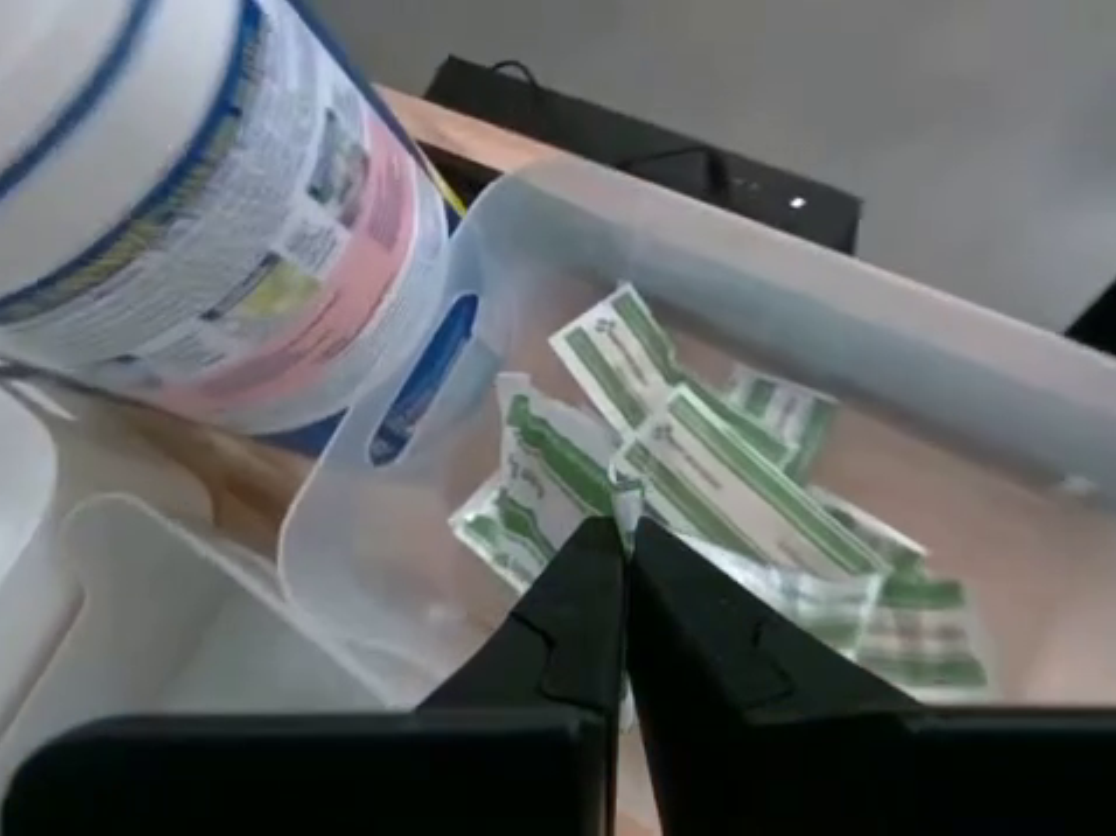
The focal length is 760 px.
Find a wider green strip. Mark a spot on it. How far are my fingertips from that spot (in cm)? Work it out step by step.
Where the fingertips would meet: pixel (629, 544), depth ≈ 10.9 cm
Wider green strip: pixel (766, 482), depth ≈ 21.9 cm
Ahead = object depth − fingertip depth = 21.9 − 10.9 = 11.0 cm
Right of the fingertips ≈ 5.0 cm
Down from the fingertips ≈ 0.1 cm
Straight-line distance = √(ahead² + right² + down²) = √(11.0² + 5.0² + 0.1²) = 12.1 cm
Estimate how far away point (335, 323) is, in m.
0.181
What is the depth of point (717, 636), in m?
0.069
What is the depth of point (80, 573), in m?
0.229
